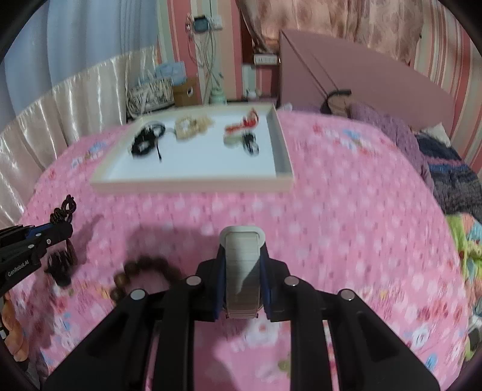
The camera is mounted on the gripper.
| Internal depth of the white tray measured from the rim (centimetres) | 3.1 |
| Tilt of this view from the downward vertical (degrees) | 41 |
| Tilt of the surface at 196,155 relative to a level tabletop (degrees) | 1 |
